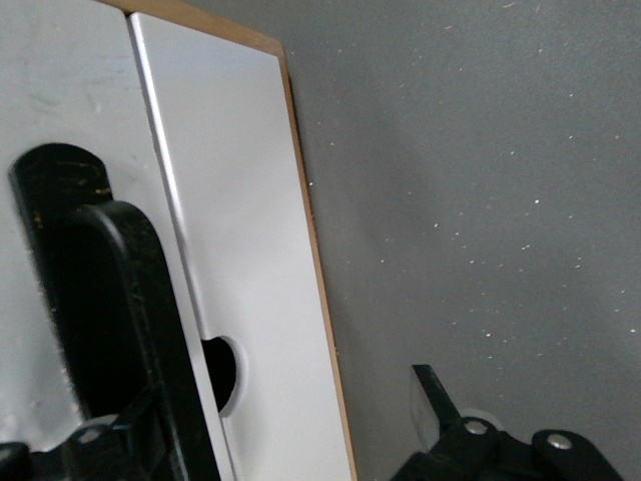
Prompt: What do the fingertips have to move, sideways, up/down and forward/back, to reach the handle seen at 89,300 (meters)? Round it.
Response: Left by 0.07 m, up by 0.05 m, back by 0.03 m

